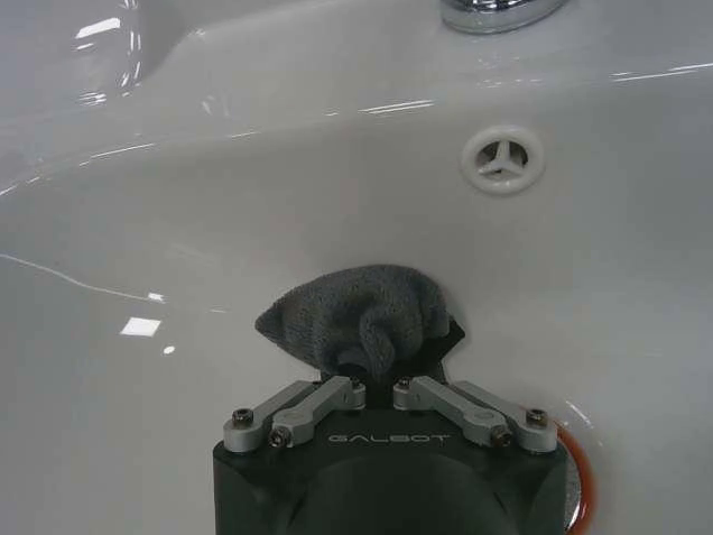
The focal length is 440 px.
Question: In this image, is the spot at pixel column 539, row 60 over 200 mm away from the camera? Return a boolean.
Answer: false

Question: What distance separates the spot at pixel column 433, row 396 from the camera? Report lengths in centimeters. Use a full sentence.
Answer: The depth of the spot at pixel column 433, row 396 is 14.1 cm.

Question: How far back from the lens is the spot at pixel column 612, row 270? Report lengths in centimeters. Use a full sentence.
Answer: From where the picture was taken, the spot at pixel column 612, row 270 is about 15.4 cm away.

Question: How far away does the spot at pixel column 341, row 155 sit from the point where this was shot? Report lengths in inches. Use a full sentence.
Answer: The range from the camera to the spot at pixel column 341, row 155 is 6.5 in.

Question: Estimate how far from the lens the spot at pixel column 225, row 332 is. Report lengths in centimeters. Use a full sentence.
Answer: In this image, the depth of the spot at pixel column 225, row 332 is roughly 22.3 cm.

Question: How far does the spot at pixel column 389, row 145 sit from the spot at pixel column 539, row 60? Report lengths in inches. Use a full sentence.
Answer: The direct distance between the spot at pixel column 539, row 60 and the spot at pixel column 389, row 145 works out to 2.2 in.

